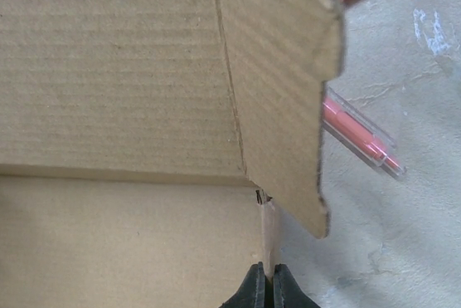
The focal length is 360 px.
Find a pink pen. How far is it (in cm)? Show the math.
Position in the image: (372, 144)
Opposite edges: (351, 149), (372, 123)
Span in the image = √((372 − 351)² + (149 − 123)²) = 33 px
True span ≈ 1.6 cm
Depth = focal length × true span ÷ span in the image = 360 × 1.6 ÷ 33 = 17.5 cm
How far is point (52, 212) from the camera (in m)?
0.194
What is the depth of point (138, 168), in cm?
13.9
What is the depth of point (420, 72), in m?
0.175
